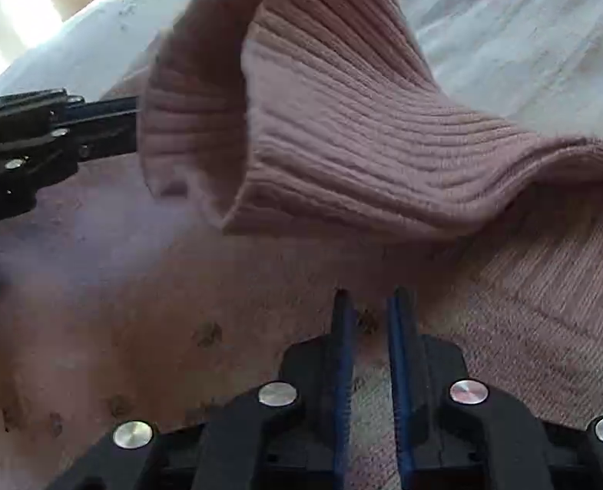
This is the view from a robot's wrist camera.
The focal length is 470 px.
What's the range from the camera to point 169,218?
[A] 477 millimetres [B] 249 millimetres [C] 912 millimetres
B
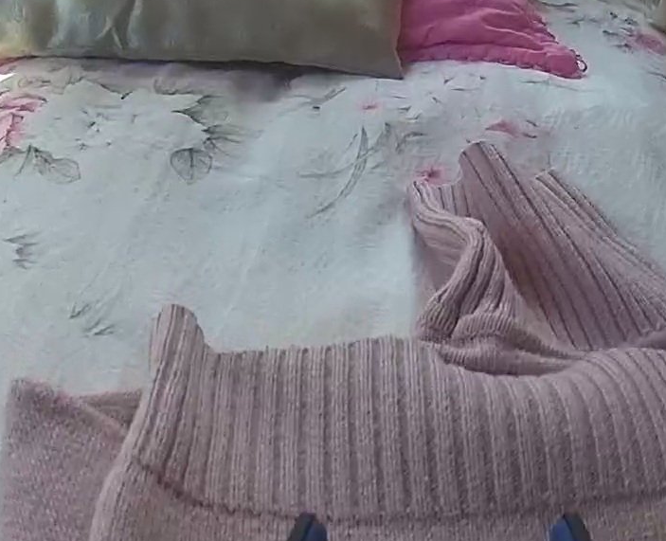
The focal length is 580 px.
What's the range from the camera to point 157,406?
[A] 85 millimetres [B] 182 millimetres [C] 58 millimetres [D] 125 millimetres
B
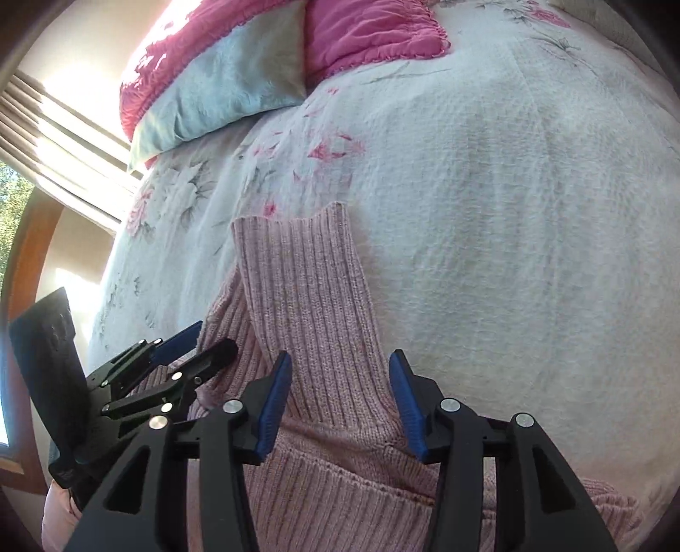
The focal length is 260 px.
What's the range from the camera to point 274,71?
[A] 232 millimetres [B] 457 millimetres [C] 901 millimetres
A
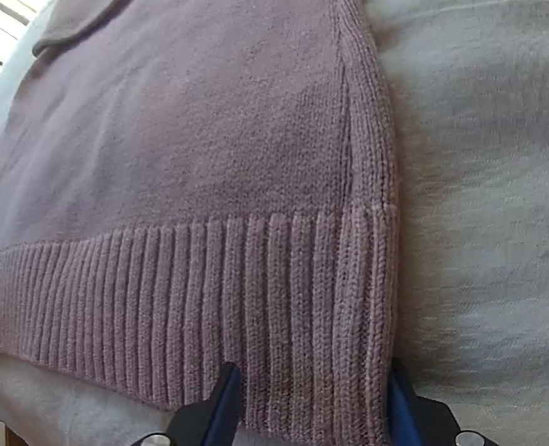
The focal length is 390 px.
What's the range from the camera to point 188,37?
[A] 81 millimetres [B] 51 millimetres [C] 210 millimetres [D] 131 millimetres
C
